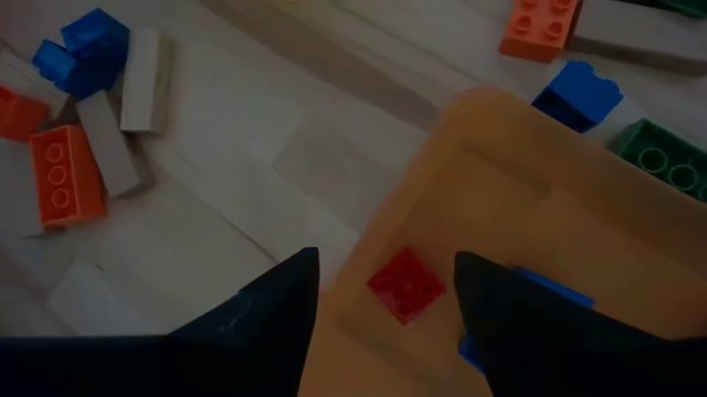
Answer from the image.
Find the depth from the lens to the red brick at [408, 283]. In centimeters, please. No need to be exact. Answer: Close to 20 cm.
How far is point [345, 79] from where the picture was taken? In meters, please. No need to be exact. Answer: 0.24 m from the camera.
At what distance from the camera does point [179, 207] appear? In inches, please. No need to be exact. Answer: 10 in, roughly.
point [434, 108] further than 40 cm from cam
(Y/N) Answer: N
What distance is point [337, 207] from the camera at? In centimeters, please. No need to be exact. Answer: 23 cm.
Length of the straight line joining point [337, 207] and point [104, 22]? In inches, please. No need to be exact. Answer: That's roughly 8 in.
